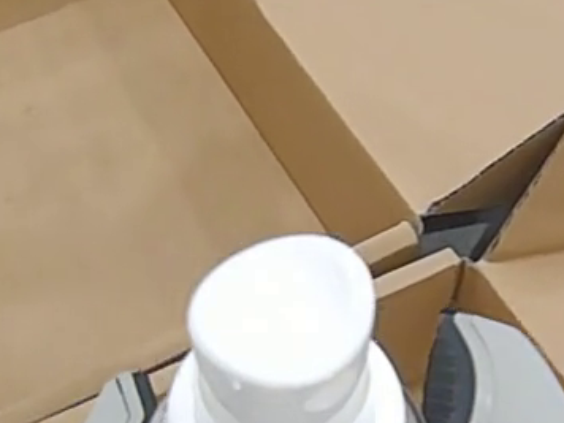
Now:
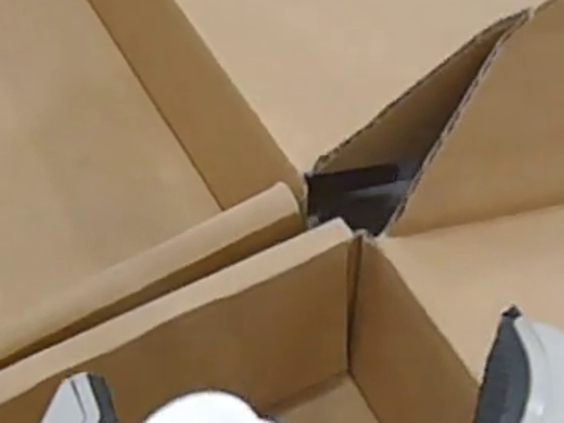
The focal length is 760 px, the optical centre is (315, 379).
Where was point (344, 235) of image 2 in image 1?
[452, 260]
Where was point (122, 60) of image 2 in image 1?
[250, 123]
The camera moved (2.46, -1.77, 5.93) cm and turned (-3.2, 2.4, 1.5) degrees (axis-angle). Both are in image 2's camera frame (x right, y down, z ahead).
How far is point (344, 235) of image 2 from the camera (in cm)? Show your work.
In image 1: (452, 260)
Lens distortion: small
Without the rotation = (452, 260) rotated by (3.2, -2.4, -1.5) degrees = (417, 214)
Parallax in x = 417 - 344 = 73 px
Pixels from centre = 417 - 315 = 102 px
Depth = (focal length * move right - pixels from centre * move ahead) / parallax = (760 * 2.46 - 102 * 5.93) / 73 = (1869.6 - 604.86) / 73 = 1264.74 / 73 = 17.3 cm
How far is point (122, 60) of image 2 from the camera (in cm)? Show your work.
In image 1: (250, 123)
Lens distortion: small
Without the rotation = (250, 123) rotated by (3.2, -2.4, -1.5) degrees = (209, 76)
Parallax in x = 209 - 122 = 87 px
Pixels from centre = 209 - 315 = -106 px
Depth = (focal length * move right - pixels from centre * move ahead) / parallax = (760 * 2.46 - (-106) * 5.93) / 87 = (1869.6 - (-628.58)) / 87 = 2498.18 / 87 = 28.7 cm
